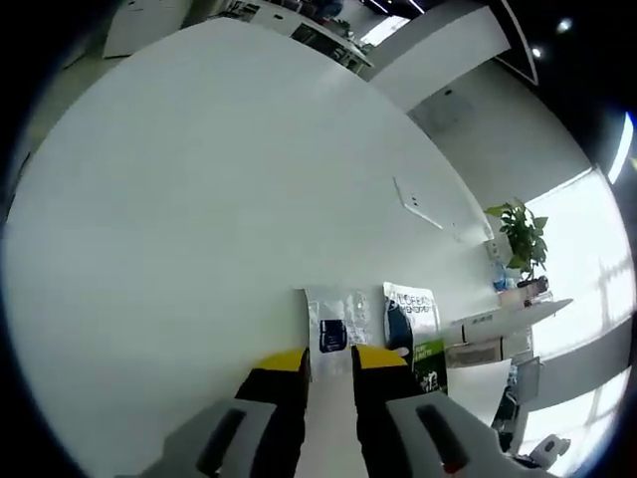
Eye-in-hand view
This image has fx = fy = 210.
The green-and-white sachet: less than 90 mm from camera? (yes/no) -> No.
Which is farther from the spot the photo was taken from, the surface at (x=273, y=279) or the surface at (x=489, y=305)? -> It would be the surface at (x=489, y=305).
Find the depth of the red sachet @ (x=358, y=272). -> I can't see the red sachet here.
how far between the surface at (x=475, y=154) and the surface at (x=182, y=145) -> Around 2886 mm.
